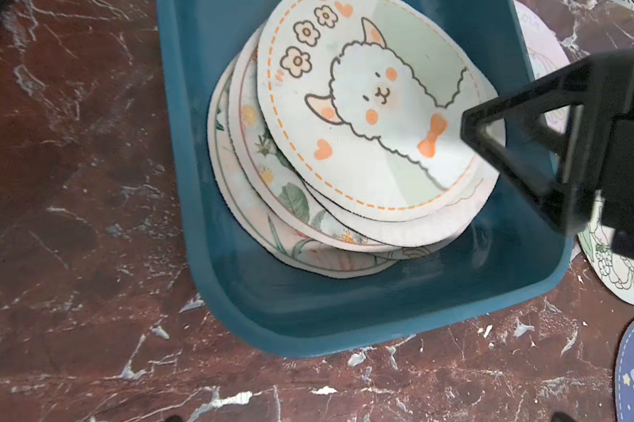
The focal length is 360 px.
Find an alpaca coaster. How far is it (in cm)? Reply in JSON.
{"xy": [372, 84], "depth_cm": 26.3}
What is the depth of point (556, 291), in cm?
34.3
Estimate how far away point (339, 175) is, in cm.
23.8
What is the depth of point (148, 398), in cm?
18.7
